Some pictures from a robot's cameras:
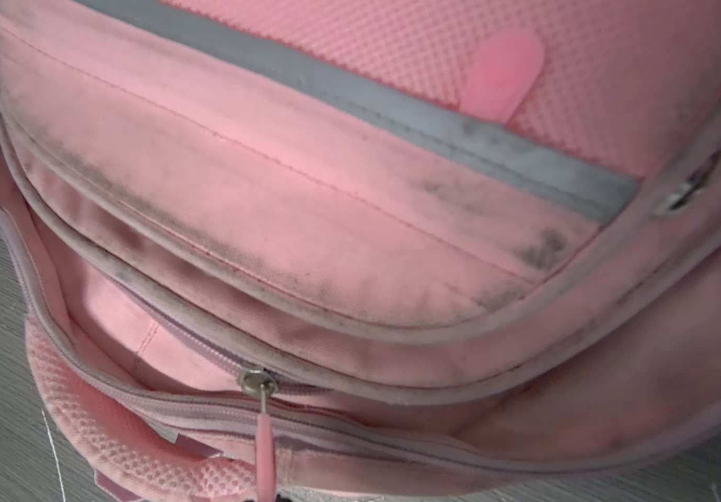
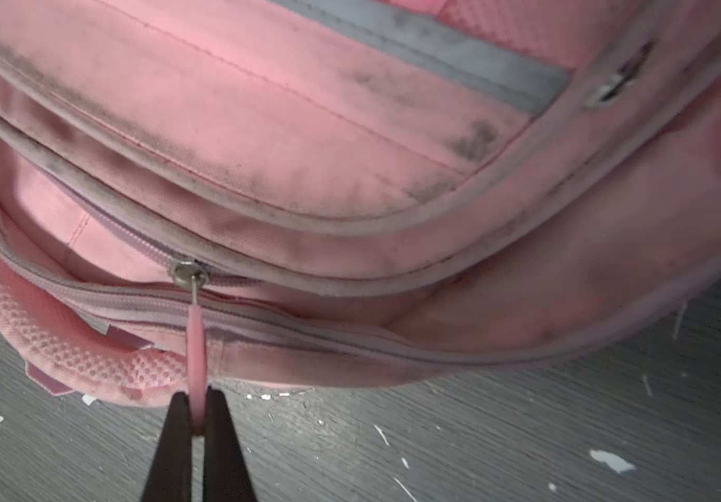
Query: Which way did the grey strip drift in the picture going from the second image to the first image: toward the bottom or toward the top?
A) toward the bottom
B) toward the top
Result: A) toward the bottom
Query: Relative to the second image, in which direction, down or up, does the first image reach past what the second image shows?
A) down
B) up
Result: B) up
